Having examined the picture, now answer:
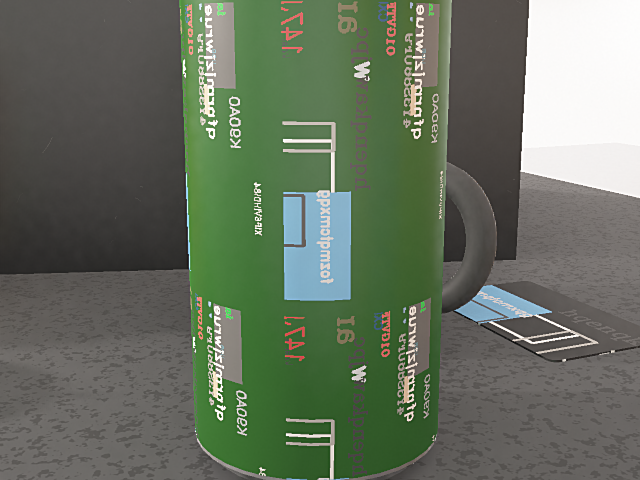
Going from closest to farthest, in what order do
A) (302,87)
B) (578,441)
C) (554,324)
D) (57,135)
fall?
1. (302,87)
2. (578,441)
3. (554,324)
4. (57,135)

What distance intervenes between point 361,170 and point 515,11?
0.24 meters

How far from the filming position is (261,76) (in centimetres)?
18.6

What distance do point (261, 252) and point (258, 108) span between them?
3.2cm

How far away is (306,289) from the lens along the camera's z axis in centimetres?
19.4

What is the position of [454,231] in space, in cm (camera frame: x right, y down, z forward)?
(6.6, -0.4, 42.3)

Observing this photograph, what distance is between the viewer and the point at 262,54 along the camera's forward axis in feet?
0.61

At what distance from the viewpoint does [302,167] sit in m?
0.19

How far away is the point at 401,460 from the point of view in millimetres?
212

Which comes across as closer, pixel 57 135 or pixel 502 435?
pixel 502 435

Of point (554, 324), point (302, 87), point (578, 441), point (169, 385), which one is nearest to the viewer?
point (302, 87)

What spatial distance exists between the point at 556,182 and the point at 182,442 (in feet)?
1.59

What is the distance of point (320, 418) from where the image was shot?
0.20m

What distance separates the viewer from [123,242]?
406 mm

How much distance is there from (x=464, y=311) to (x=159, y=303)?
0.12m

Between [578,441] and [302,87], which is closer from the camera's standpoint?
[302,87]

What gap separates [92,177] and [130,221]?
0.03m

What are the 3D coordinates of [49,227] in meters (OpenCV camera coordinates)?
(-0.126, -0.006, 0.401)

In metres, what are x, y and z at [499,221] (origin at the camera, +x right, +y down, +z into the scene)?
(0.088, -0.009, 0.424)

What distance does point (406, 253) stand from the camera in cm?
20.0

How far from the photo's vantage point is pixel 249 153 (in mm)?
191

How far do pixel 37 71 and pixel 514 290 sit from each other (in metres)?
0.23
